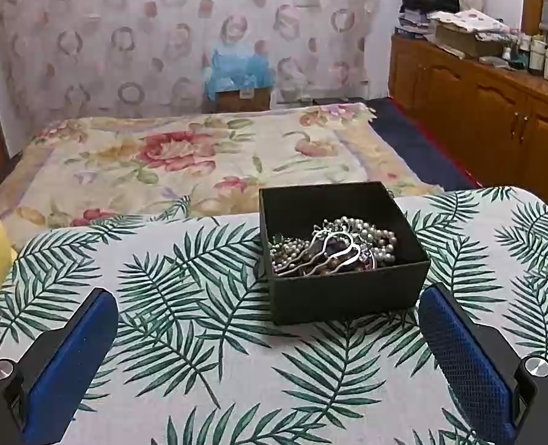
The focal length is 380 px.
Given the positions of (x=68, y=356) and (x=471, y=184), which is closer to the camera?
(x=68, y=356)

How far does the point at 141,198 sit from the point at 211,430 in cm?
82.6

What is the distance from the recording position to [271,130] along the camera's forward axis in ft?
4.417

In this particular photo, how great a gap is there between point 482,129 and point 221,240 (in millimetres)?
1603

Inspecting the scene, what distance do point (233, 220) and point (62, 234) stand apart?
20.7 cm

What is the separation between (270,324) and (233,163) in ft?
2.907

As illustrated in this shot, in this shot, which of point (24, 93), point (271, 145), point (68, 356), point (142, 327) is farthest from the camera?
point (24, 93)

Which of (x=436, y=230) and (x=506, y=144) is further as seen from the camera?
(x=506, y=144)

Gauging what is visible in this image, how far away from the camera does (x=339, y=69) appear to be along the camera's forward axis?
2150 millimetres

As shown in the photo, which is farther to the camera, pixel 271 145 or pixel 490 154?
pixel 490 154

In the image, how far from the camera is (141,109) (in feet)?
6.734

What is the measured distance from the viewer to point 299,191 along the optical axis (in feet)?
1.236

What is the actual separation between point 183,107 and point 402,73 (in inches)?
54.03

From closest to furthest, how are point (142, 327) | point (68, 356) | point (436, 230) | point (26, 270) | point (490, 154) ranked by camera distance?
point (68, 356) < point (142, 327) < point (26, 270) < point (436, 230) < point (490, 154)

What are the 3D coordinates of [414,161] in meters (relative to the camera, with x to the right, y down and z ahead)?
(0.459, -0.194, 1.159)

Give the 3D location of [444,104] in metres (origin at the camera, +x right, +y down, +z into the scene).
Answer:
(0.914, -0.607, 1.784)

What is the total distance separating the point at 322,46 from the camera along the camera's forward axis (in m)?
2.057

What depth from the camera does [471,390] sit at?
7.9cm

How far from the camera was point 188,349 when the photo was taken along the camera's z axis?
0.943 feet

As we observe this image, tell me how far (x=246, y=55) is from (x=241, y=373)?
6.773 ft

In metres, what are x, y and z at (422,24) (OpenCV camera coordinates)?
(0.886, -1.144, 1.872)

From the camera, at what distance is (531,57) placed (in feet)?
4.676

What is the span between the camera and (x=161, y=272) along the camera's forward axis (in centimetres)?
35.9
